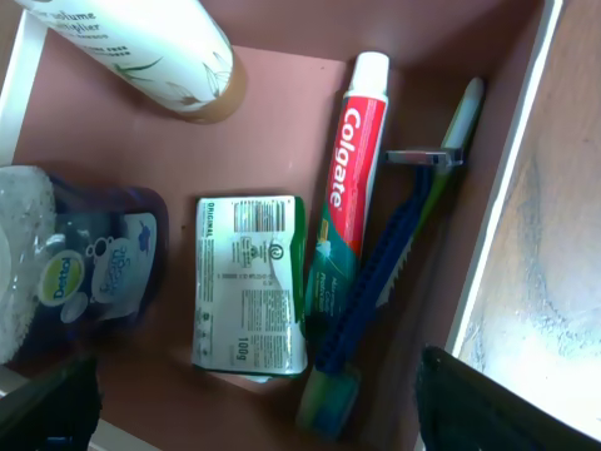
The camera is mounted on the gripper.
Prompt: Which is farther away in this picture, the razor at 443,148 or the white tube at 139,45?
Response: the razor

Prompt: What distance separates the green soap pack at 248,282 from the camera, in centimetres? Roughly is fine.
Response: 20cm

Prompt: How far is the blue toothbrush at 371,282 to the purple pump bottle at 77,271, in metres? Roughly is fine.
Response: 0.13m

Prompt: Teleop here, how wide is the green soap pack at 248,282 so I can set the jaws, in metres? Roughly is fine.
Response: 0.05m

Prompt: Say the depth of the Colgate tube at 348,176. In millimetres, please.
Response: 195mm

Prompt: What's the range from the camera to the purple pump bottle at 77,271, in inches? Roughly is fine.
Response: 7in

